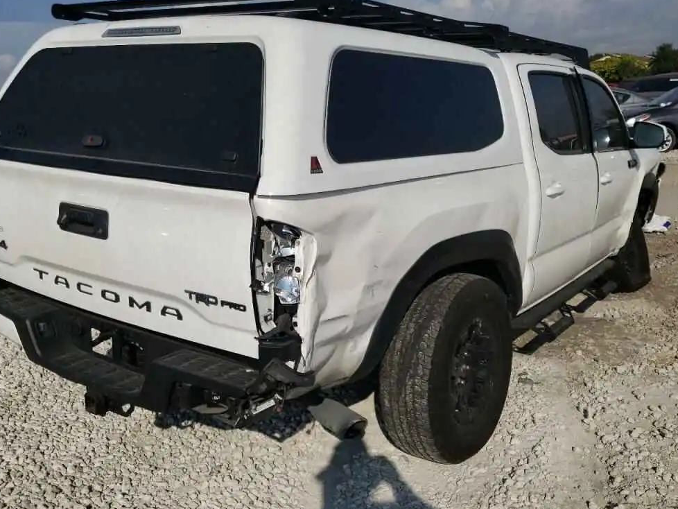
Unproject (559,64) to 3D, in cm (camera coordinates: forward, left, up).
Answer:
(435, -144, 124)

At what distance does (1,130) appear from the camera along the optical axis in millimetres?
3217

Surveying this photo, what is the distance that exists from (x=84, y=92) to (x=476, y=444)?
2536 mm

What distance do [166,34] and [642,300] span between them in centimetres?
476

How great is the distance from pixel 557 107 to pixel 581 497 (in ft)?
7.75

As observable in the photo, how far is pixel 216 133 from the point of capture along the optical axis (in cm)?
249

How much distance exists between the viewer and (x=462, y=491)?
310 cm

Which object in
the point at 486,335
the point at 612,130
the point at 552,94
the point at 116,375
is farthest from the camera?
the point at 612,130

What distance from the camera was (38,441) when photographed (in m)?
3.43

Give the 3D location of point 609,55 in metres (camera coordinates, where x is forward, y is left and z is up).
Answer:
(56.54, -22.78, 16.78)

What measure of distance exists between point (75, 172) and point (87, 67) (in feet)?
1.84

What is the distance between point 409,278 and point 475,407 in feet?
3.02

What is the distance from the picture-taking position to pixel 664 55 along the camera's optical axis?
5340cm

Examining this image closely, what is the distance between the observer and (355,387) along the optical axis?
4063mm

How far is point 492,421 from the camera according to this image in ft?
11.2

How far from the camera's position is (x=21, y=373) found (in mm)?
4207

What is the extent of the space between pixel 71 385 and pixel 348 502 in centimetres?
204

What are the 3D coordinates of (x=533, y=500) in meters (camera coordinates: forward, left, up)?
(3.04, -0.90, -1.13)

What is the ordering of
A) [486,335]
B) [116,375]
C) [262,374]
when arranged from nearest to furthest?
[262,374] → [116,375] → [486,335]

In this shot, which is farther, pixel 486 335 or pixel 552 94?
pixel 552 94

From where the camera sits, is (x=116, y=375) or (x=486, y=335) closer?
(x=116, y=375)

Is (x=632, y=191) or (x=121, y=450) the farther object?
(x=632, y=191)

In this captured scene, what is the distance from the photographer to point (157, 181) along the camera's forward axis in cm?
252
